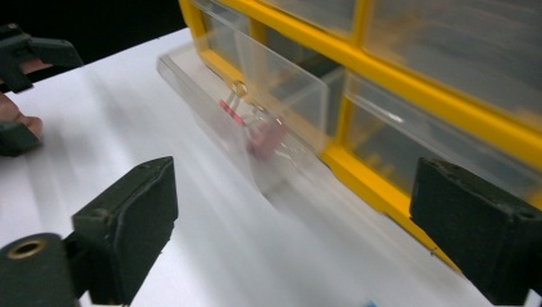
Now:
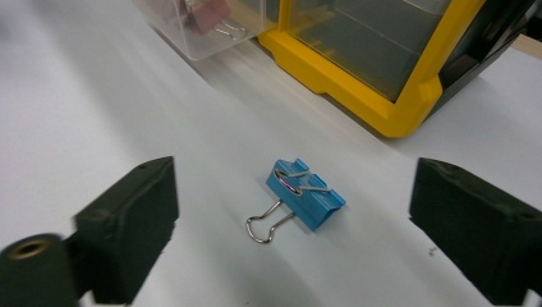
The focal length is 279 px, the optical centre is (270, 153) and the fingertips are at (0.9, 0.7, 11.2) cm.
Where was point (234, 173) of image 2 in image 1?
out of view
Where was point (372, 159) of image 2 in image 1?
[440, 290]
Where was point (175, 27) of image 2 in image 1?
[239, 153]
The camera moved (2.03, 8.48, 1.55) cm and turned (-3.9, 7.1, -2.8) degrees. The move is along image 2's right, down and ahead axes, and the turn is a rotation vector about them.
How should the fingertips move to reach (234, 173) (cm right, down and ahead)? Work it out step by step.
Same point in image 1: out of view, so can't triangulate
Estimated depth ≈ 18.1 cm
Right of the camera = (x - centre x) * depth / focal length = (234 - 270) * 18.1 / 279 = -2.3 cm
Down from the camera = (y - centre y) * depth / focal length = (173 - 153) * 18.1 / 279 = 1.3 cm
From the fingertips = (right, down, depth) - fingertips = (-2.3, 1.3, 18.1) - (0.9, 0.7, 11.2) = (-3.2, 0.6, 6.9) cm
Would the fingertips close on that exact spot? no
